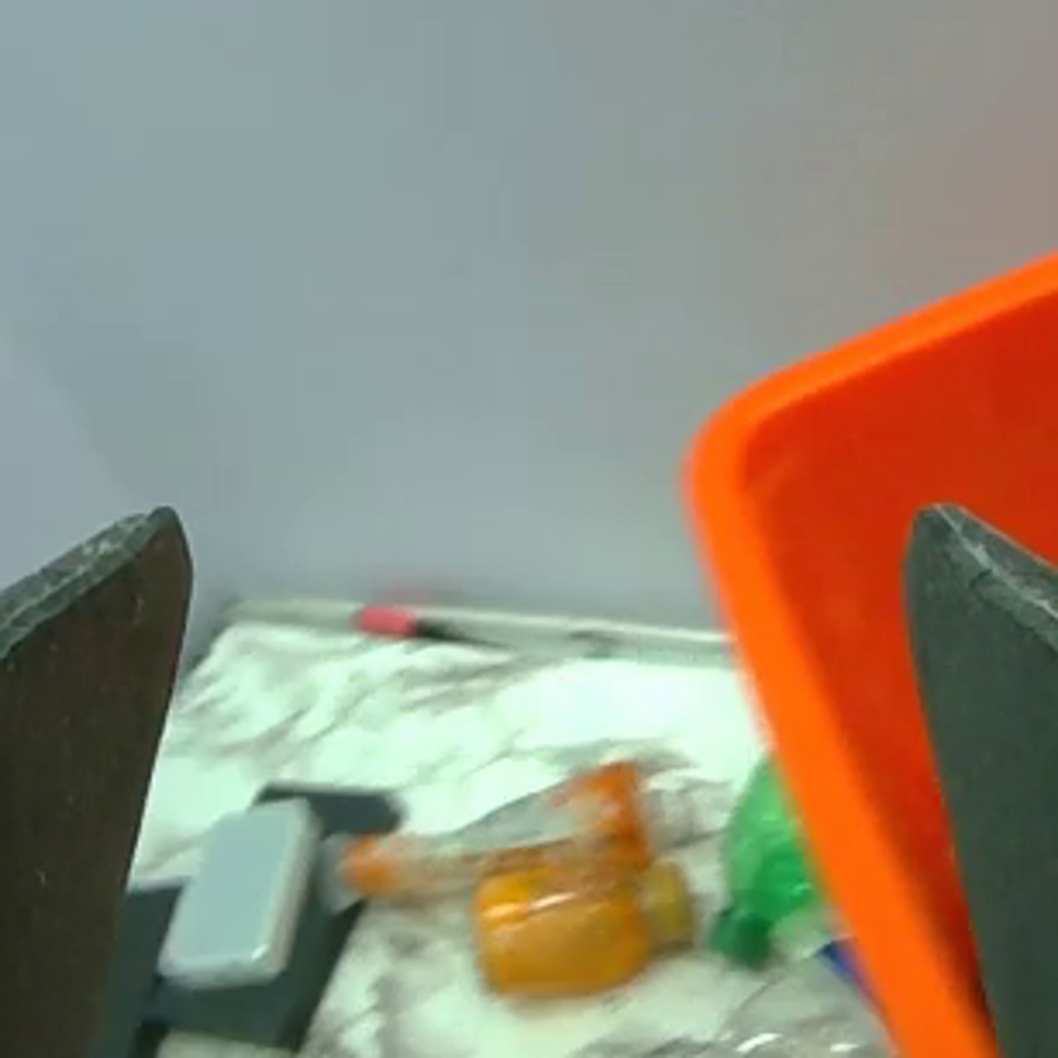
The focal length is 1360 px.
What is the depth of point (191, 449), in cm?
100.4
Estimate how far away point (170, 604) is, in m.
0.144
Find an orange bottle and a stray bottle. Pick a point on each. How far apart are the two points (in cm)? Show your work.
Orange bottle: pixel (563, 928), depth ≈ 70.5 cm
Stray bottle: pixel (601, 818), depth ≈ 75.4 cm
Difference in the image plane ≈ 4.6 cm
Depth difference = 75.4 − 70.5 = 4.9 cm
Straight-line distance = √(difference in the image plane² + depth difference²) = √(4.6² + 4.9²) = 6.7 cm
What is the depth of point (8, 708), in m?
0.103
